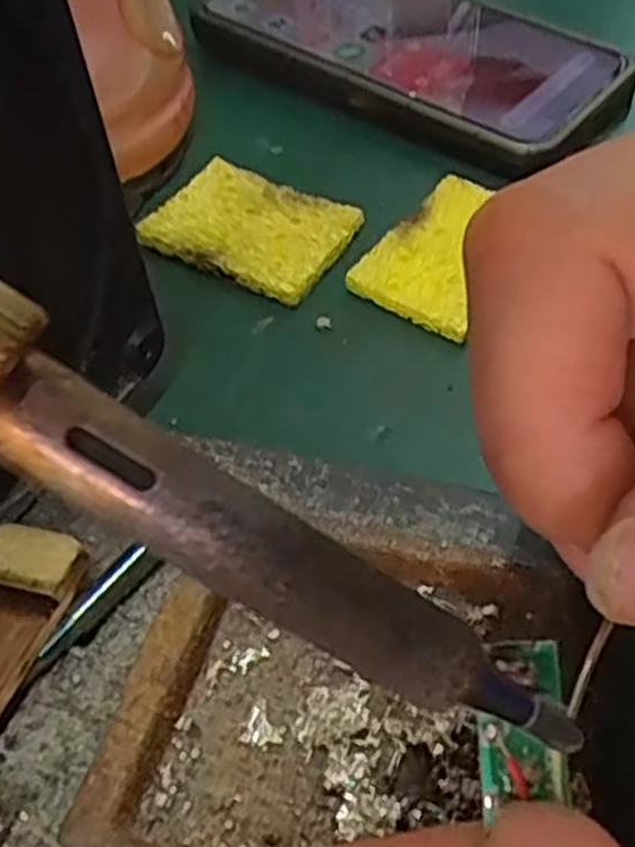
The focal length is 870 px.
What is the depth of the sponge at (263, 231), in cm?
25.6
